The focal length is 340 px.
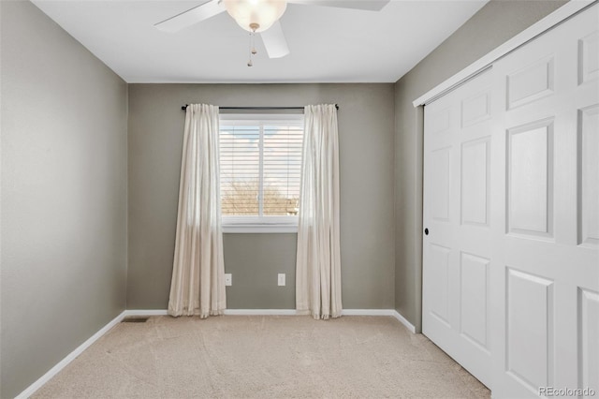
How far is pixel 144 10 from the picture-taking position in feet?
7.38

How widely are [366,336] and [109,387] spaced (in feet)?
6.70

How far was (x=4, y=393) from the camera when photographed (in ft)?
6.53

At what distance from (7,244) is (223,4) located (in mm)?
1837

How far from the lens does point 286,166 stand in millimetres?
3756

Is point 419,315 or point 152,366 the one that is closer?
point 152,366

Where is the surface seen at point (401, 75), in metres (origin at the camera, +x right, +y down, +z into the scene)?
(1.04, -1.26, 3.46)

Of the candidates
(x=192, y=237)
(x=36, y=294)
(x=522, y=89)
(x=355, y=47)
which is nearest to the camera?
(x=522, y=89)

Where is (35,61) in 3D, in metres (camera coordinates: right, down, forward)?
(-1.72, -0.90, 2.23)

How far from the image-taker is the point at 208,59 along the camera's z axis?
3043 mm

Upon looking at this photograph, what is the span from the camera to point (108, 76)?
3.23 m

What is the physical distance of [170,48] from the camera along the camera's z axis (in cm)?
282

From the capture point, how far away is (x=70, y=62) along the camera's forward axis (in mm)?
2619

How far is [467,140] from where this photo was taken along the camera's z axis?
8.18ft

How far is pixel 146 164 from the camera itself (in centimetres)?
368

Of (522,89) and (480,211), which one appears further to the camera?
(480,211)

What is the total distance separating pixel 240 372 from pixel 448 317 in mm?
1681

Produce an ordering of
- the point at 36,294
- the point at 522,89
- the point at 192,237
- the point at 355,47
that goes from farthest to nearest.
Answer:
the point at 192,237 > the point at 355,47 > the point at 36,294 > the point at 522,89

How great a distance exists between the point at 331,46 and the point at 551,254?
2.12m

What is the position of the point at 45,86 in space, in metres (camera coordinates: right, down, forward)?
(-1.73, -0.77, 2.33)

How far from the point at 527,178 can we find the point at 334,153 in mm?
1994

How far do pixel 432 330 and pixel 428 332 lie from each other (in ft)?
0.32

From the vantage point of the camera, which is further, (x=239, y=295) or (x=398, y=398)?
(x=239, y=295)
